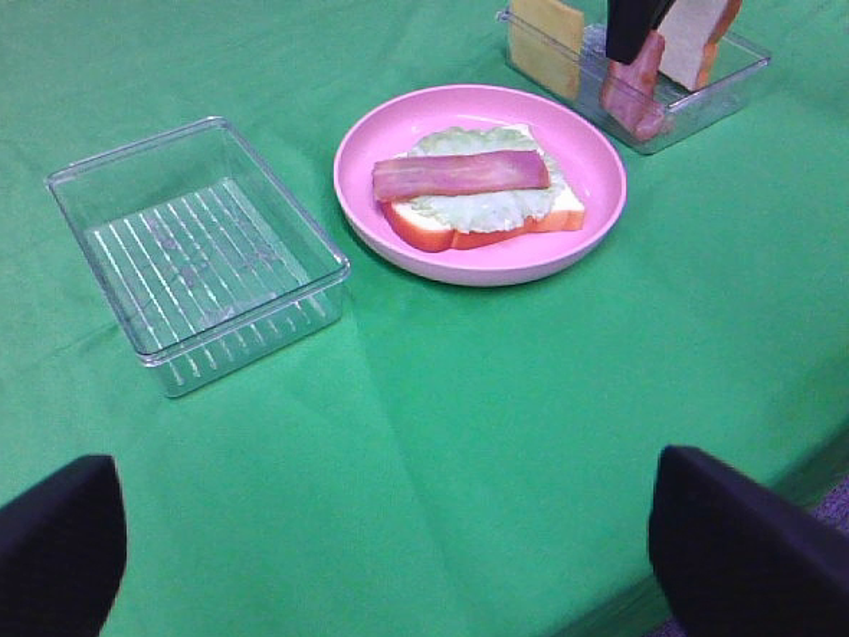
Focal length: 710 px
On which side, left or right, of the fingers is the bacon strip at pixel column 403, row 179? right
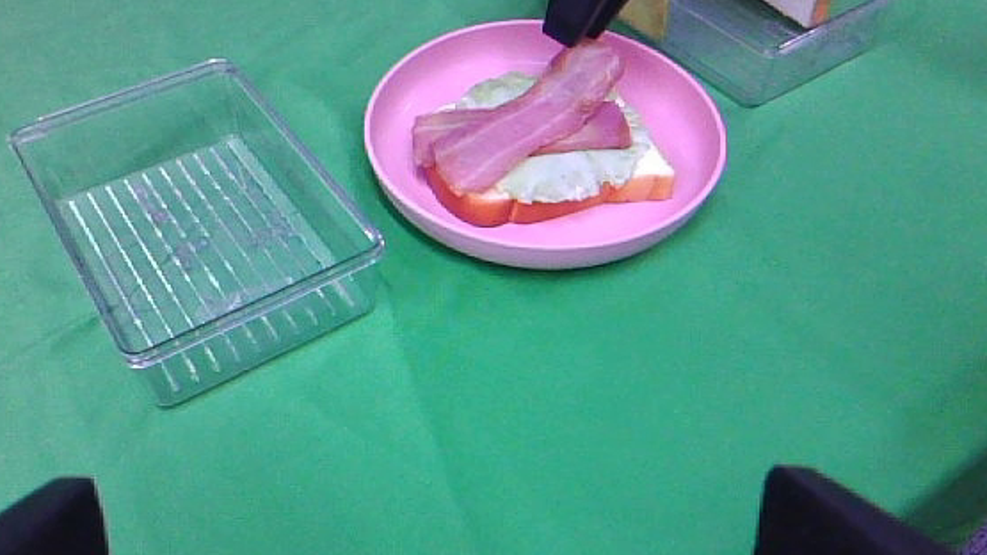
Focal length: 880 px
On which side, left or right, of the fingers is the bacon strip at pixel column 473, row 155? right
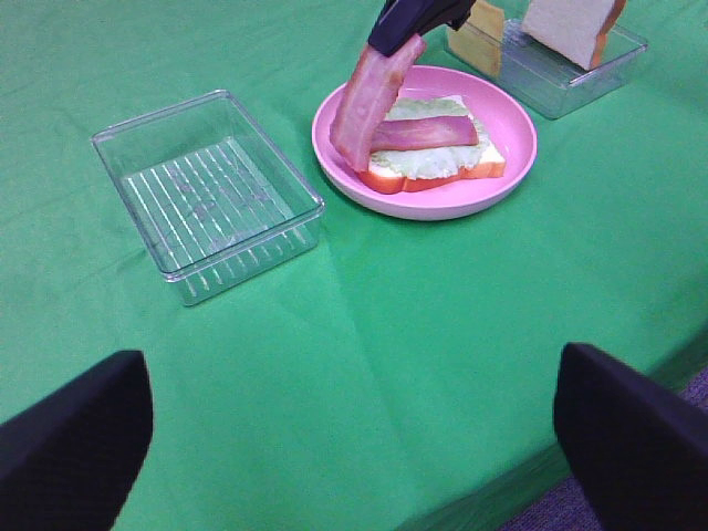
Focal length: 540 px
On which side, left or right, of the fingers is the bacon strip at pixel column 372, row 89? right
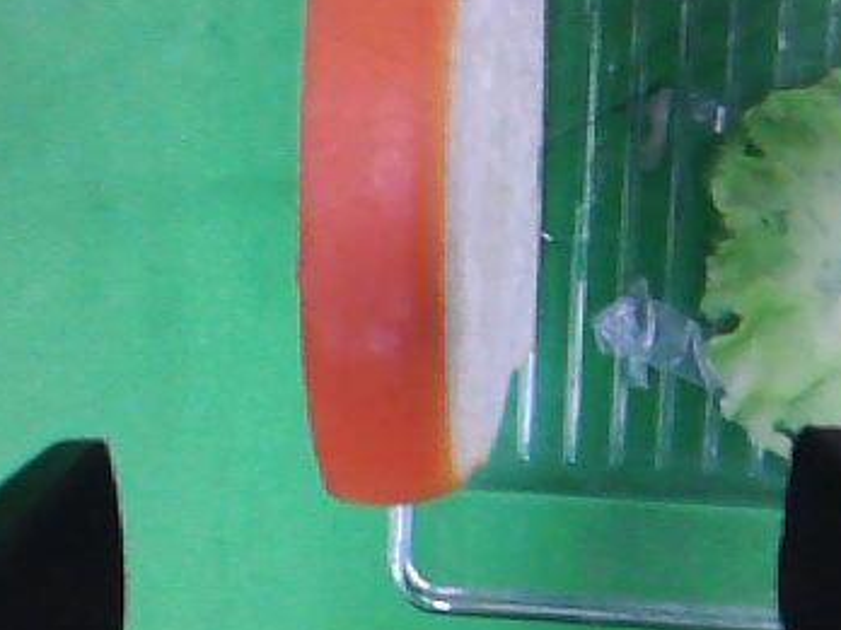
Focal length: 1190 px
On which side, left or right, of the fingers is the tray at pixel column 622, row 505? right
